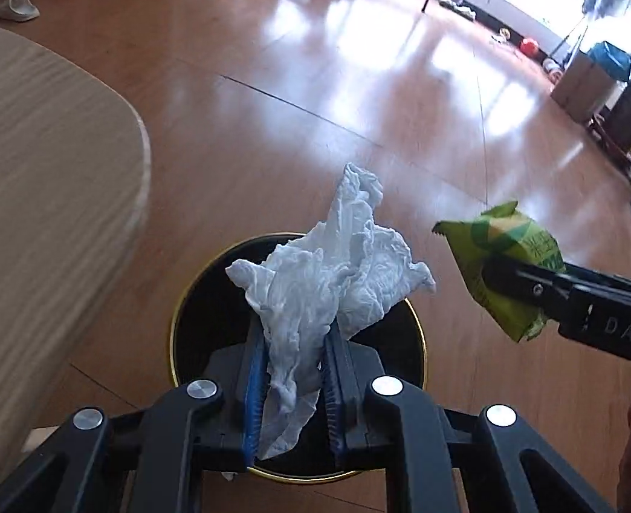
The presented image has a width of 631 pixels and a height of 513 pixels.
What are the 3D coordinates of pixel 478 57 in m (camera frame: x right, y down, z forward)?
(0.963, -1.114, 1.767)

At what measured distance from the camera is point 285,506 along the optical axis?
1.452 ft

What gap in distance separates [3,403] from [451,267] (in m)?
0.81

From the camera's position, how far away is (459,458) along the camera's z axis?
2.70 inches

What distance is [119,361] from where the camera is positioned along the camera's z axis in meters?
0.48

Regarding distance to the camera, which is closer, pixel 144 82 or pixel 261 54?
pixel 144 82

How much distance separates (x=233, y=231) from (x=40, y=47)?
1.681 ft

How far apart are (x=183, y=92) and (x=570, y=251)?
125.7 centimetres

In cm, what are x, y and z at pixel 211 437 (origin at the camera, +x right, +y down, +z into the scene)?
(-2.0, 3.7, 6.7)

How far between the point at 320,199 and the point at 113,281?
0.67 meters

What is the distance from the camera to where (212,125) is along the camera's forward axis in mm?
804

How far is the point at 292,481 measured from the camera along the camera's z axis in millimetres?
250

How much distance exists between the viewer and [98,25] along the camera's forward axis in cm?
91.8

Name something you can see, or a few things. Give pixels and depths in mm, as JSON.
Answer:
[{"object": "crumpled white tissue", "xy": [336, 281], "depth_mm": 125}, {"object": "black bin", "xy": [191, 299], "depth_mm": 319}]

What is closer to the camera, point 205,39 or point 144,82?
point 144,82

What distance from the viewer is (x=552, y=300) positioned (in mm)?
141

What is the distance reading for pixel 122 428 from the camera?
0.224 ft

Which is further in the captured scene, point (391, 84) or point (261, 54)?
point (391, 84)
